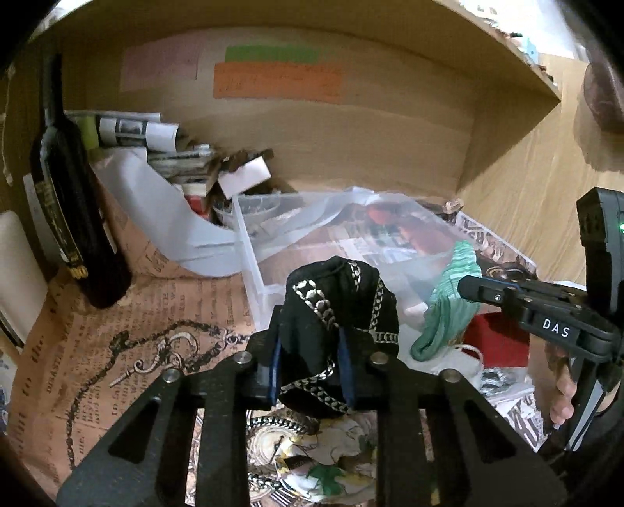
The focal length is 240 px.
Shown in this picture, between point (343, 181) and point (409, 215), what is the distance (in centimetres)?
14.5

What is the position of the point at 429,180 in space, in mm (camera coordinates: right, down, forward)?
(254, -155, 458)

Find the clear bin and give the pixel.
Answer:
(335, 242)

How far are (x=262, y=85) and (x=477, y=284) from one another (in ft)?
1.252

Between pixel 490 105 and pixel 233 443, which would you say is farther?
pixel 490 105

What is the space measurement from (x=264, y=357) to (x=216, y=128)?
0.368 meters

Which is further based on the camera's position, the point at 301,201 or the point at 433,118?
the point at 433,118

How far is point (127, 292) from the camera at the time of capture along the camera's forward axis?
0.211 metres

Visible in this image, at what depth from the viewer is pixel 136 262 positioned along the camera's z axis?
222 mm

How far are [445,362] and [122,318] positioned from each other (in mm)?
301

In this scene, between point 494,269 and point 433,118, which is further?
point 433,118

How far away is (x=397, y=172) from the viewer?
0.436 m

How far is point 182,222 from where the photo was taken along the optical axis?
0.266 metres

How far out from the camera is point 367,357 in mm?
79

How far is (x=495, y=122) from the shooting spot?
323 millimetres

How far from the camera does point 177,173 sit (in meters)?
0.248

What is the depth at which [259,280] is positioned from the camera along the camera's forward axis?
0.150 m

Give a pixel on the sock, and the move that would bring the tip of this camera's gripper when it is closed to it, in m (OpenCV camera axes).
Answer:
(452, 304), offset (0.114, 0.008, 0.037)

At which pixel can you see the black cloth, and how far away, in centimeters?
(339, 324), 9.8 centimeters

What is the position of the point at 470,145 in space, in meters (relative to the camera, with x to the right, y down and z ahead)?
(0.353, -0.237, 0.409)
